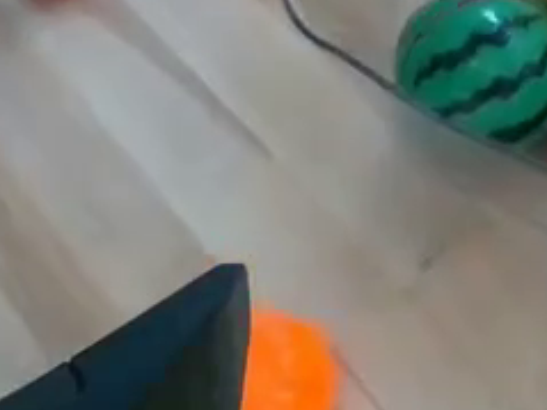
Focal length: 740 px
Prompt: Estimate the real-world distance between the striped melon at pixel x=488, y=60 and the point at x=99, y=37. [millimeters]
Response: 216 mm

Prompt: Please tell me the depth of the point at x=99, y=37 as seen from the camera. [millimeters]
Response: 379 mm

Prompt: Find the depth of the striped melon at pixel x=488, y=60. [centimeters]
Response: 23.1 cm

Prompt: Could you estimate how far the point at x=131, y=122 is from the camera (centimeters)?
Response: 35.3 cm

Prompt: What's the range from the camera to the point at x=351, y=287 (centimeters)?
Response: 28.5 cm

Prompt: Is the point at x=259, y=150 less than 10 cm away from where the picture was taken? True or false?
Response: false

